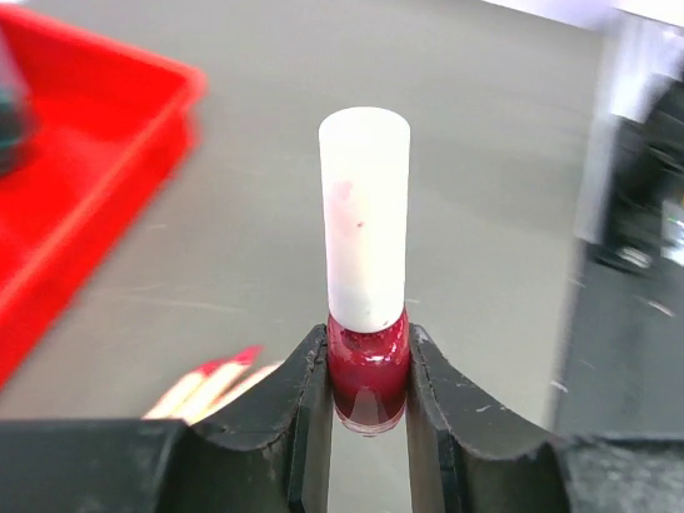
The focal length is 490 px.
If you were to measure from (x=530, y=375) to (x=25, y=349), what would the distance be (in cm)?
40.0

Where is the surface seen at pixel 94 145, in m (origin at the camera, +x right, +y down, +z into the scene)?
(-0.245, -0.109, 0.497)

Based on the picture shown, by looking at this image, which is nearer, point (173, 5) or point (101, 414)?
point (101, 414)

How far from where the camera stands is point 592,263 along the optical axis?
44.1 centimetres

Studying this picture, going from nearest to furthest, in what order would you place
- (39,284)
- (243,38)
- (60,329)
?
(39,284)
(60,329)
(243,38)

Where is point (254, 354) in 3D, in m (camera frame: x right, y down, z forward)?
(-0.070, 0.079, 0.391)

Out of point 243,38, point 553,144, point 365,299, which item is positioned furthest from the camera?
point 243,38

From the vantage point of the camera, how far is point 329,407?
0.398 feet

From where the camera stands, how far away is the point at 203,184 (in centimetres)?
48.0

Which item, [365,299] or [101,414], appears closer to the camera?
[365,299]

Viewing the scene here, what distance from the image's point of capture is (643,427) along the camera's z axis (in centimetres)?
36.2

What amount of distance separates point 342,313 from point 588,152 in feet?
1.65

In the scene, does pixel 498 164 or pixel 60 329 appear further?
pixel 498 164

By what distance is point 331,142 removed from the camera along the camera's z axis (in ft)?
0.28

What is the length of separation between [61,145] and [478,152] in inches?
16.52

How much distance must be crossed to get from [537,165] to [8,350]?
498 mm

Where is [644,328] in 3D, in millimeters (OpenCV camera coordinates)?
(263, 62, 406)

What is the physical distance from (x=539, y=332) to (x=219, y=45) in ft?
1.56

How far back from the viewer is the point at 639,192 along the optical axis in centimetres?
44.7

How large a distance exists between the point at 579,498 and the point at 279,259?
0.42m

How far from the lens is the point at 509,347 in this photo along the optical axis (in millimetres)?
400

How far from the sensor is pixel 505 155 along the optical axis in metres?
0.51

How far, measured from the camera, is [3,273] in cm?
42.1
